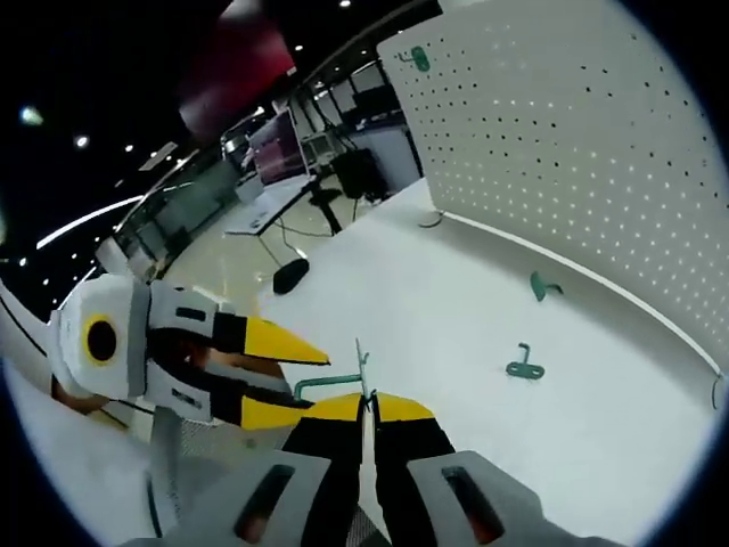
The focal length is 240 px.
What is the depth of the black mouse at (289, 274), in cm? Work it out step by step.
Real size ≈ 10.1 cm
Edge pixels: (273, 291), (306, 258)
Size in pixels = √((306 − 273)² + (291 − 258)²) = 47 px
Depth = focal length × real size / size in pixels = 240 × 10.1 / 47 = 51.6 cm
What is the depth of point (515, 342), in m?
0.241
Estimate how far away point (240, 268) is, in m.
2.777
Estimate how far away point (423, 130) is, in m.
0.354
